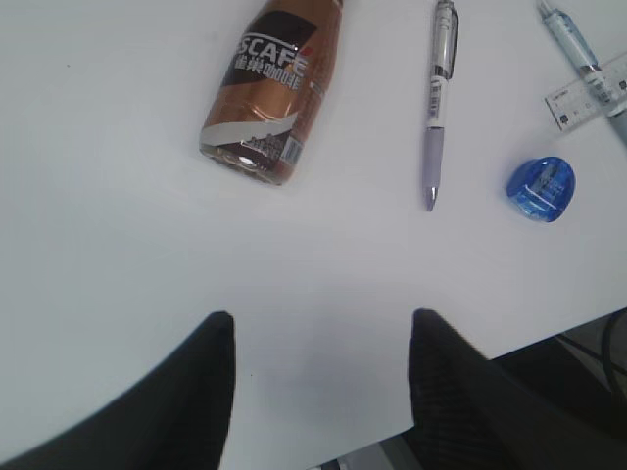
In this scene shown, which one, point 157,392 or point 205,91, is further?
point 205,91

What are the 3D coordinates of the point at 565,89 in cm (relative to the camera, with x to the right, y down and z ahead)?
(17.2, -8.9, 33.3)

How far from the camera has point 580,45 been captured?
1.080 ft

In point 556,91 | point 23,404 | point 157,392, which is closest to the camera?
point 157,392

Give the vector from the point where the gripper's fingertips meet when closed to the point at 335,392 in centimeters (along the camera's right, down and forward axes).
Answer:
(1.2, 8.3, 20.1)

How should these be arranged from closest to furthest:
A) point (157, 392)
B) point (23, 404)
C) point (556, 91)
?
point (157, 392) < point (23, 404) < point (556, 91)

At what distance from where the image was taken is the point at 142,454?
64 millimetres

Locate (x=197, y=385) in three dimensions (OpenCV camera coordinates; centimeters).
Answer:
(-2.1, 3.0, 8.8)

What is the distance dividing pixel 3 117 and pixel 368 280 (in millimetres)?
249

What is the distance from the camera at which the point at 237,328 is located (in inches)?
12.32

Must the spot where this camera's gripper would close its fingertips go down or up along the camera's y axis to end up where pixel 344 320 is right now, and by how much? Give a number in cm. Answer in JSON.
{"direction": "down", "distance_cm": 3.6}

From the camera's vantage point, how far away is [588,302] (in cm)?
34.3

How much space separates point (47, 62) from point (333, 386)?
0.895ft

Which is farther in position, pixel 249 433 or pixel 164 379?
pixel 249 433

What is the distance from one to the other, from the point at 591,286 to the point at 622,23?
0.613 feet

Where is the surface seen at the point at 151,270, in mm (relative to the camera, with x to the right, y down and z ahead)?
(-103, 33, 306)

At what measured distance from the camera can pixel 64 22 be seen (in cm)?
29.9

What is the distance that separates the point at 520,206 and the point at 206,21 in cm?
23.8

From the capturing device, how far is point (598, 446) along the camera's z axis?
0.065 m

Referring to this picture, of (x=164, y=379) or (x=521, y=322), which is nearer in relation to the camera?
(x=164, y=379)

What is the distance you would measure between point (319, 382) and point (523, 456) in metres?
0.270

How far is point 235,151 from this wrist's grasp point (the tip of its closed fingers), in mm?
160

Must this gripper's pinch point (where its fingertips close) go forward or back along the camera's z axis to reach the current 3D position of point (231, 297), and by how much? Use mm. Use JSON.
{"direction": "forward", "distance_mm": 192}

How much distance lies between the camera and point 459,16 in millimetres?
328

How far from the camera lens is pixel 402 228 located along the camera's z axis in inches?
12.80

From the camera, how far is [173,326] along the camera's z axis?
308mm

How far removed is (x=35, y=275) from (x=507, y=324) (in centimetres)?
30.9
